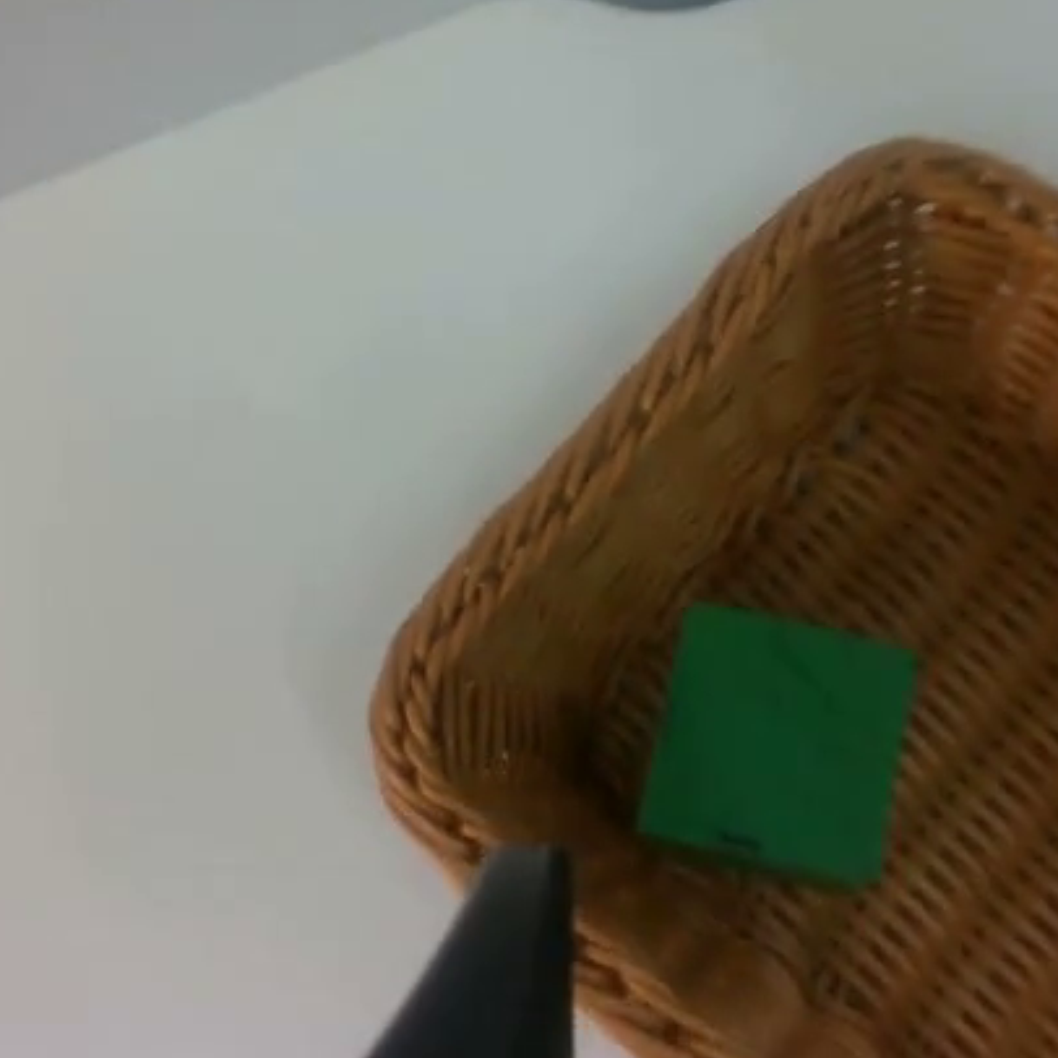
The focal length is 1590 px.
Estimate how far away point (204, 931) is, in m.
0.384
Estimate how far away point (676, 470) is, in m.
0.356
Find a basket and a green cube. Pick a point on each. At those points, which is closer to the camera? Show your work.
Basket: at (949, 423), depth: about 38.7 cm
Green cube: at (775, 757), depth: about 32.0 cm
Compare the depths: 32.0 < 38.7
Answer: green cube
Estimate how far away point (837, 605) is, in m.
0.381
